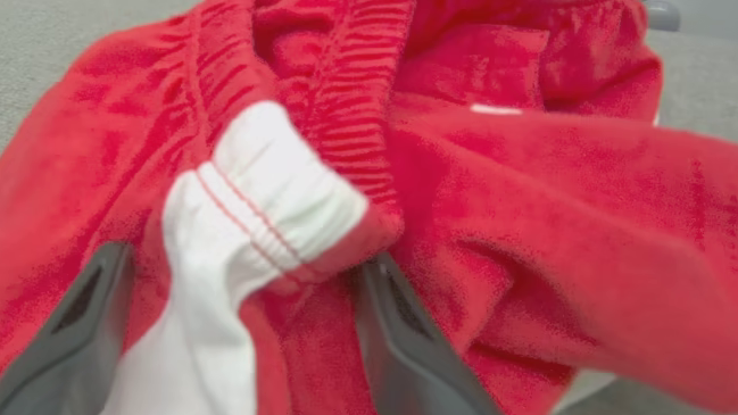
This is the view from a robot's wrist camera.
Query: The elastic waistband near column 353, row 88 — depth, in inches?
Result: 4.3 inches
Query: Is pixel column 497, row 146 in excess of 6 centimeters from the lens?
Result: Yes
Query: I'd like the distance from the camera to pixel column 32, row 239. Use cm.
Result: 10.8 centimeters
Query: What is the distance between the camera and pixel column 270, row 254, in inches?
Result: 3.5 inches
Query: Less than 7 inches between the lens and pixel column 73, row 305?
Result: Yes
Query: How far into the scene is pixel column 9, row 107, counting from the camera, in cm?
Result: 21.9 centimeters
